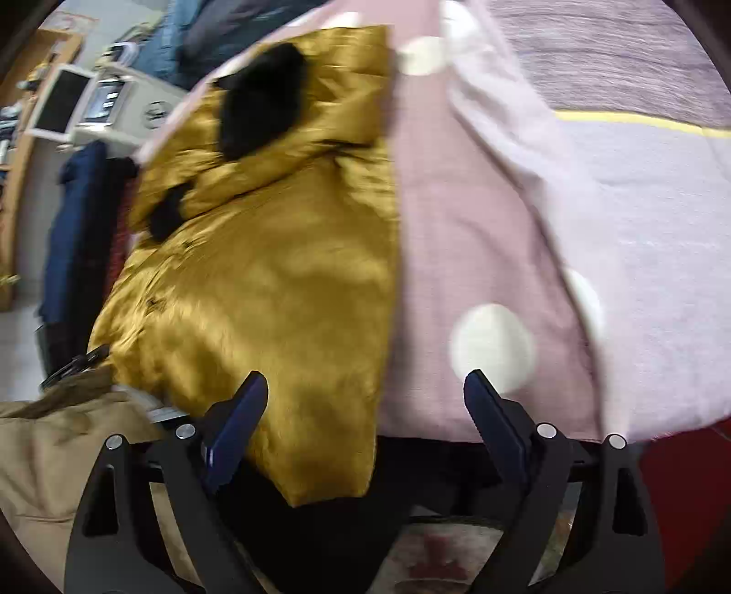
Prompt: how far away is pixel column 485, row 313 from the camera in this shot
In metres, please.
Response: 0.178 metres

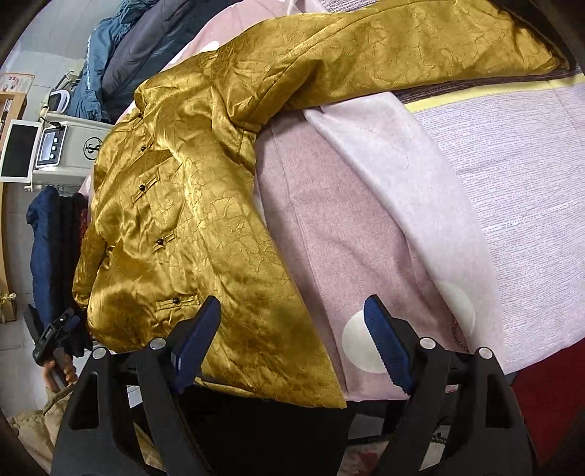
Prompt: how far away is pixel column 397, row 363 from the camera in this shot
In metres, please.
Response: 0.070 metres

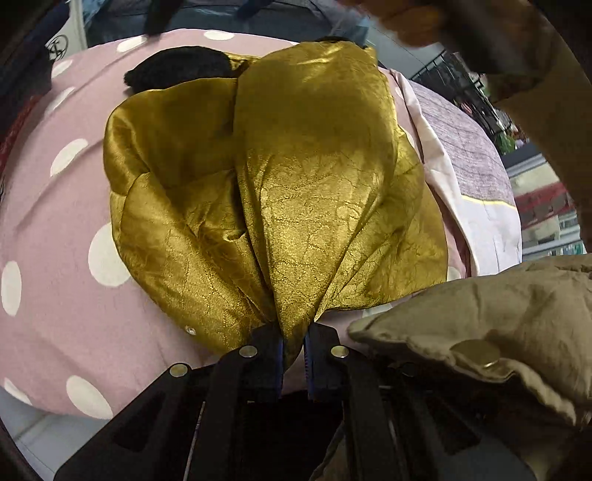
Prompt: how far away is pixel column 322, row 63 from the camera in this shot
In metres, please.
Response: 0.137 metres

